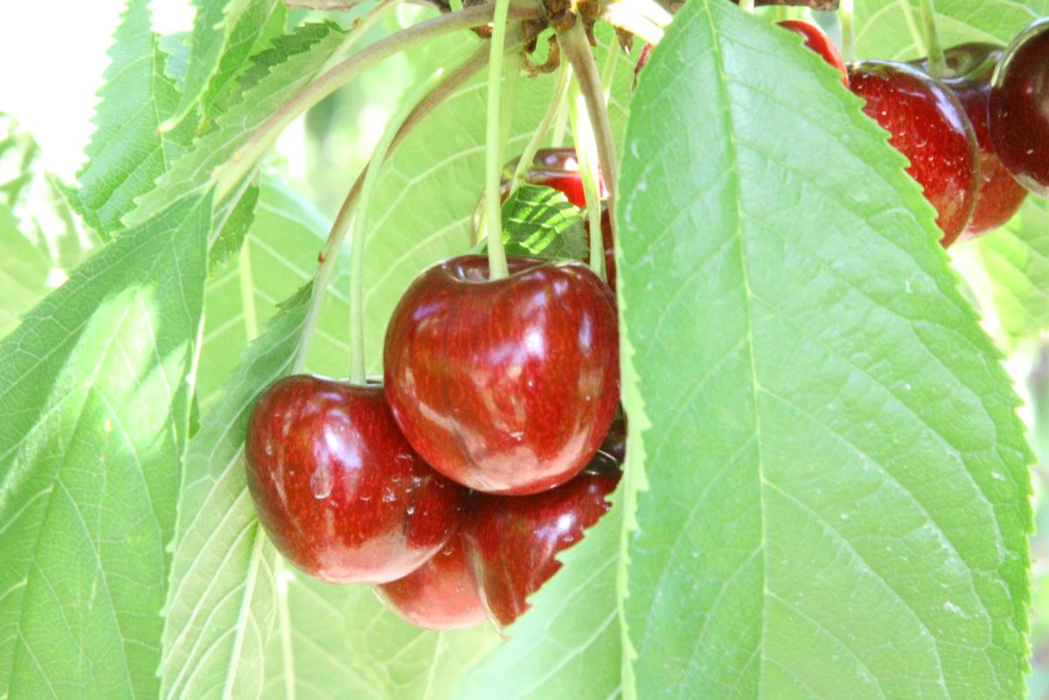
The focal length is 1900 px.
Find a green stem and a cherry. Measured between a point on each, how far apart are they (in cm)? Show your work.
Green stem: pixel (355, 198), depth ≈ 21.7 cm
Cherry: pixel (504, 370), depth ≈ 18.5 cm
Gap in the image plane ≈ 2.6 cm
Depth gap = 21.7 − 18.5 = 3.2 cm
Total distance = √(gap in the image plane² + depth gap²) = √(2.6² + 3.2²) = 4.1 cm
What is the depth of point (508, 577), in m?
0.20
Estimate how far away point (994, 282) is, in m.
0.27
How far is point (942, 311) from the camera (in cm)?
17.5
